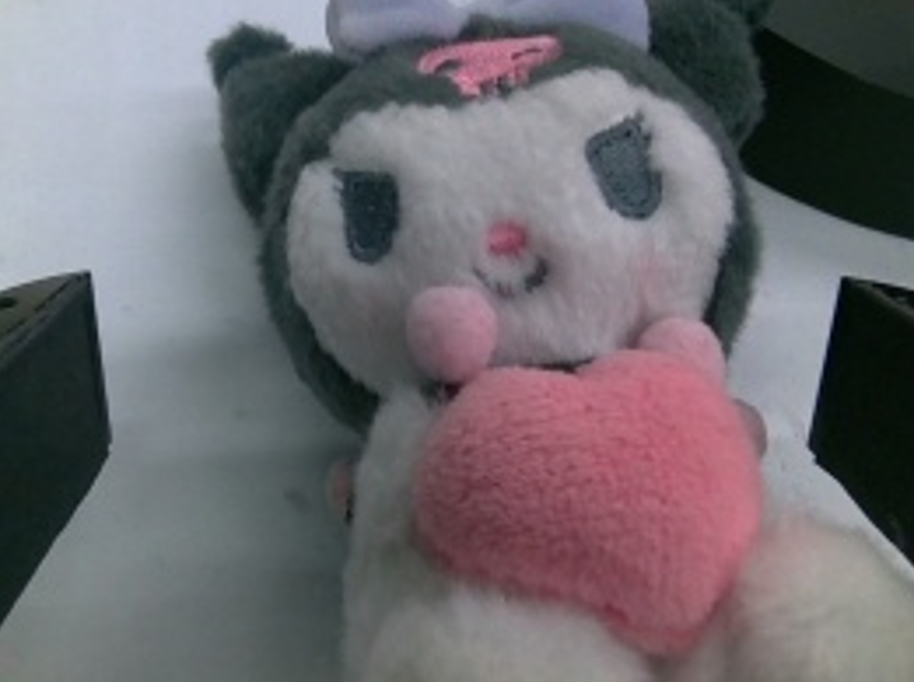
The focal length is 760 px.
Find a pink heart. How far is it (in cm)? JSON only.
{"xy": [590, 491], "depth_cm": 5.9}
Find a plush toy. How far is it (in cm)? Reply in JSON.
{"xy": [481, 159], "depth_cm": 8.1}
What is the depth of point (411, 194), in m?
0.08
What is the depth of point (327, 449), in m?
0.12
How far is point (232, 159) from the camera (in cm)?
12.2
